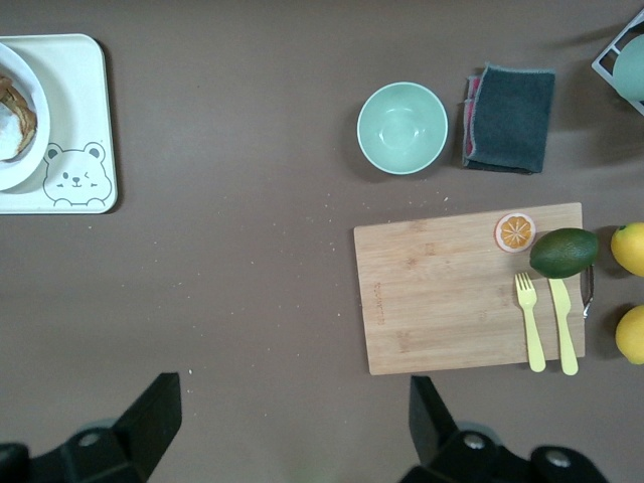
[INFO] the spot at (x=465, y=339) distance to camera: 59.7 centimetres
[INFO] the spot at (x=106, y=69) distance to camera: 58.7 centimetres
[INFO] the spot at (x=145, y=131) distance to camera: 59.8 centimetres
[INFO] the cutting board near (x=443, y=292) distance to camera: 58.8 centimetres
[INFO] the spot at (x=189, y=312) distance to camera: 64.0 centimetres
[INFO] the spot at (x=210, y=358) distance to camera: 65.0 centimetres
